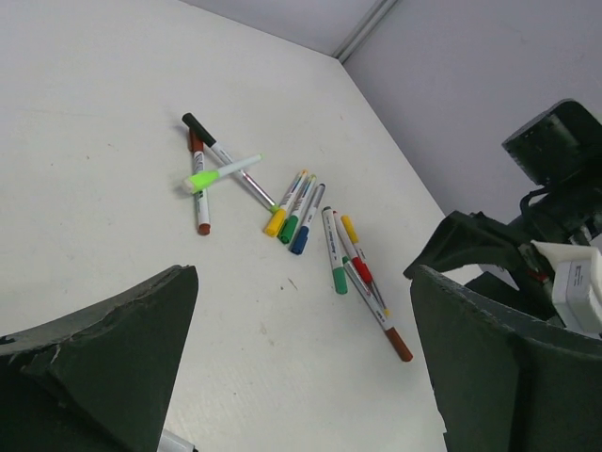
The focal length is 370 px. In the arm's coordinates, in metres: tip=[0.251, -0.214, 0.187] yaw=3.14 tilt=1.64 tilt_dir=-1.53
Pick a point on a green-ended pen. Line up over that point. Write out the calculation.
Green-ended pen: pixel (335, 254)
Where the gripper would land: (152, 394)
Offset right in the picture ≈ 0.163 m
Offset up in the picture ≈ 0.197 m
Picture right, in the arm's axes = (cos(yaw), sin(yaw)) = (cos(3.14), sin(3.14)) = (-1.000, 0.002)
Picture up, in the arm's axes = (-sin(yaw), cos(yaw)) = (-0.002, -1.000)
Move = offset right · picture right + offset up · picture up = 0.163 · (-1.000, 0.002) + 0.197 · (-0.002, -1.000) = (-0.163, -0.197) m
Goal = tip + move = (0.251, -0.214) + (-0.163, -0.197) = (0.088, -0.411) m
Distance to move = √((-0.163)² + (-0.197)²) = 0.256 m
Lined up to begin with (within 0.02 m)? 0.256 ≥ 0.02, so no
